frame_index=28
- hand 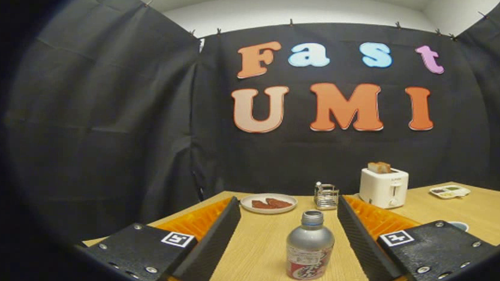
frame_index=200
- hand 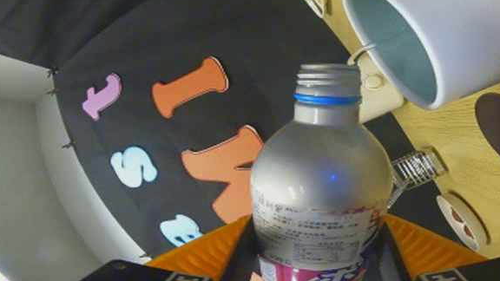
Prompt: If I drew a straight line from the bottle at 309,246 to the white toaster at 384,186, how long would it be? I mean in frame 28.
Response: Around 436 millimeters.

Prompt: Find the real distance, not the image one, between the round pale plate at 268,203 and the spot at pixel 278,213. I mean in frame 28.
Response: Around 99 millimeters.

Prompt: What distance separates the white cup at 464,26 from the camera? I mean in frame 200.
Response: Around 64 millimeters.

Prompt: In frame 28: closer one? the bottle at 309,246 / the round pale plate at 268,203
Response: The bottle.

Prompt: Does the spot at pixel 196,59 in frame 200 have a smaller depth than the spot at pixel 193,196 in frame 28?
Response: Yes.

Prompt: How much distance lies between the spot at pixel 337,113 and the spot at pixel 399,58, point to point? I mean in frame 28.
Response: Around 521 millimeters.

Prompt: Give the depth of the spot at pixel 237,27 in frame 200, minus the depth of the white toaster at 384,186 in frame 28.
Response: 326 millimeters.

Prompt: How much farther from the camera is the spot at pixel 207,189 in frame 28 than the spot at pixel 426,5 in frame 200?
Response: 1035 millimeters.

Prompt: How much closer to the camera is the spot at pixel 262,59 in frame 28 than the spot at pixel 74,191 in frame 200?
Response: 448 millimeters.

